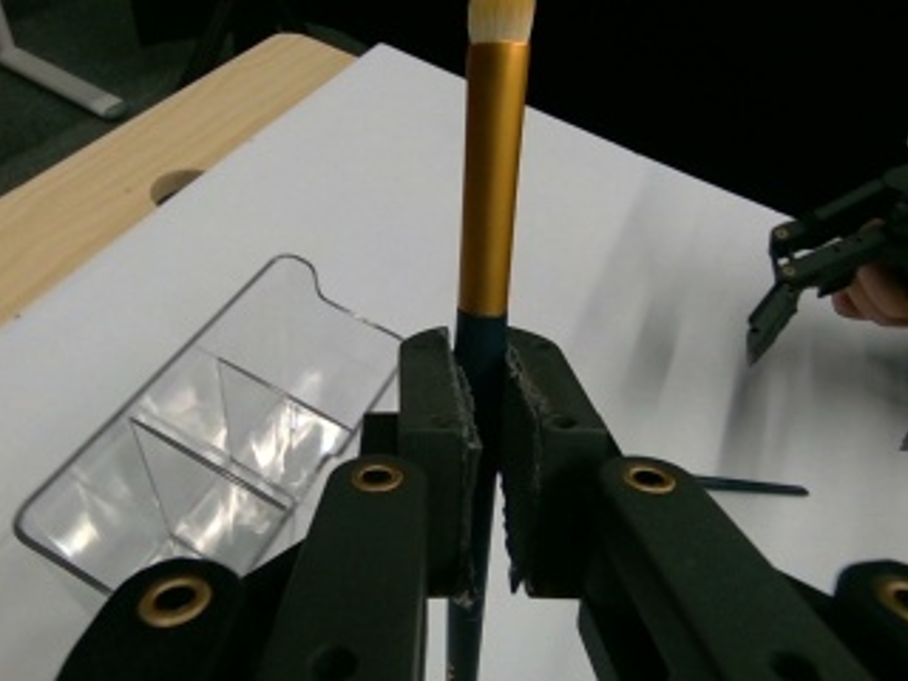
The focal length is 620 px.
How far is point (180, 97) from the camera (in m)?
0.489
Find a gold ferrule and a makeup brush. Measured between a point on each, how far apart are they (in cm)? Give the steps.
Gold ferrule: at (497, 63), depth ≈ 7.9 cm
Makeup brush: at (489, 347), depth ≈ 9.6 cm
Difference across the image ≈ 3.7 cm
Depth difference = 9.6 − 7.9 = 1.7 cm
Total distance = √(difference across the image² + depth difference²) = √(3.7² + 1.7²) = 4.1 cm
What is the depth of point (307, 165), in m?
0.429
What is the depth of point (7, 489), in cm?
26.0
